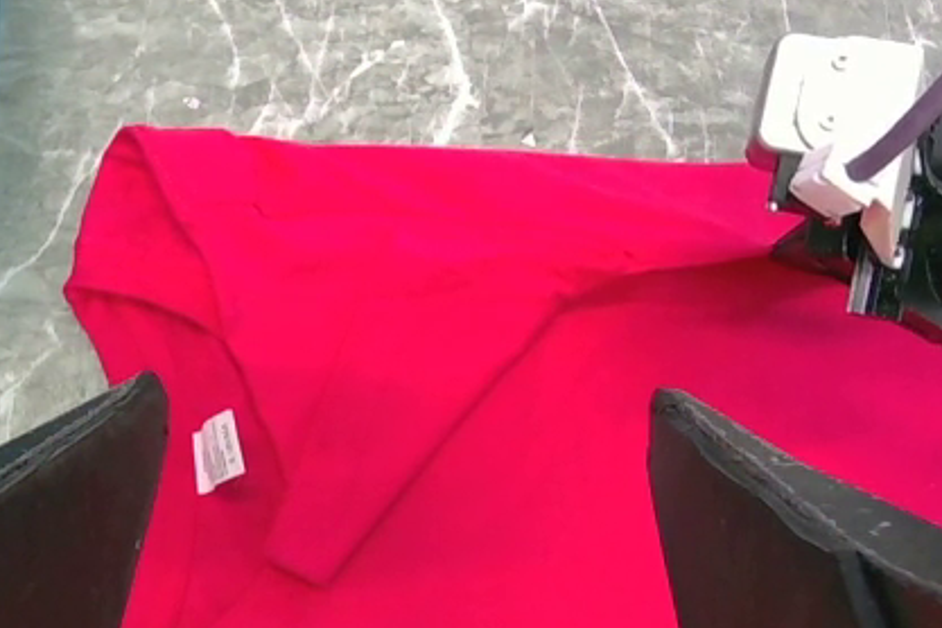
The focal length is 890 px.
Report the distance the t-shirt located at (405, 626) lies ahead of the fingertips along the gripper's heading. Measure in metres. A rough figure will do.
Something like 0.04 metres.

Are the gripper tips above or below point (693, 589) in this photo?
In the photo, the gripper tips are above point (693, 589).

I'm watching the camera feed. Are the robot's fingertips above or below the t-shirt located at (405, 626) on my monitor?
In the picture, the robot's fingertips are above the t-shirt located at (405, 626).

